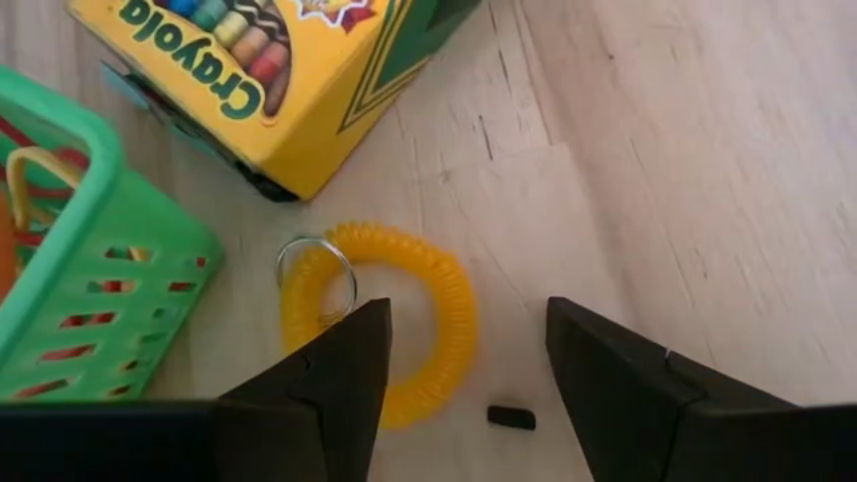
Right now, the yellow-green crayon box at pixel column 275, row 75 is 0.074m from the gripper tips.
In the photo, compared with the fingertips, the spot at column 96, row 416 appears lower.
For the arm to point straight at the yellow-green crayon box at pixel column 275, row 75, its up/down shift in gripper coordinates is 0.058m up.
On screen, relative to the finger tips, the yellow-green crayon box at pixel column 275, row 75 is higher.
